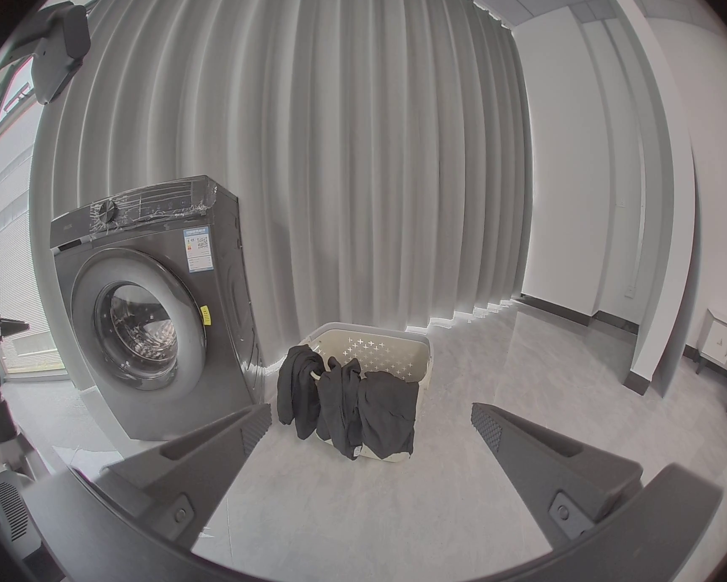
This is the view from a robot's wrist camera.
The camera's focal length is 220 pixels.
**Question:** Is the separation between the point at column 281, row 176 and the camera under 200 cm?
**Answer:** Yep.

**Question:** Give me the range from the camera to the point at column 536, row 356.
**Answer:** About 102.8 cm from the camera.

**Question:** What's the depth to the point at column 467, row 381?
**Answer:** Somewhere near 91.5 cm.

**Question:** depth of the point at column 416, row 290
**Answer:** I'd estimate 136.0 cm.

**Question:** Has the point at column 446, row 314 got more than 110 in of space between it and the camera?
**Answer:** Nope.

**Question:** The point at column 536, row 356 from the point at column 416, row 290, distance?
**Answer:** That's roughly 84.3 cm.

